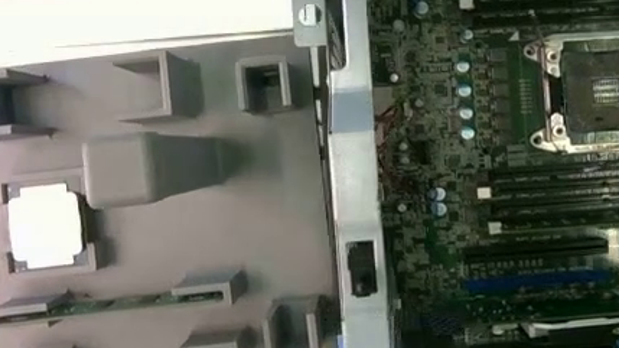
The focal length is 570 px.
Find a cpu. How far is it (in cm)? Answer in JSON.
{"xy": [45, 228], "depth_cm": 34.7}
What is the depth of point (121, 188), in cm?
22.8
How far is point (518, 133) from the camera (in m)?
0.360
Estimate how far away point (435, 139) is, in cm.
35.9
